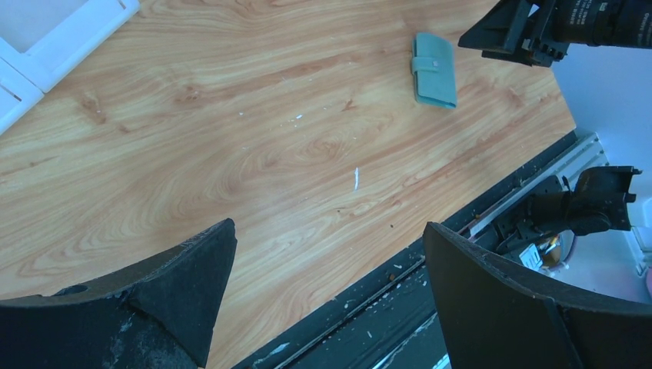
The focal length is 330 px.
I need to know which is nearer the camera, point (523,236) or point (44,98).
point (44,98)
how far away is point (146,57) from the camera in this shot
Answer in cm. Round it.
34
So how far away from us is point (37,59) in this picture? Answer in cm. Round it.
26
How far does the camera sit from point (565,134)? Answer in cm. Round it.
66
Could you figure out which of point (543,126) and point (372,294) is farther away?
point (543,126)
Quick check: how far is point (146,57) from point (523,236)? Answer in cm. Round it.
59
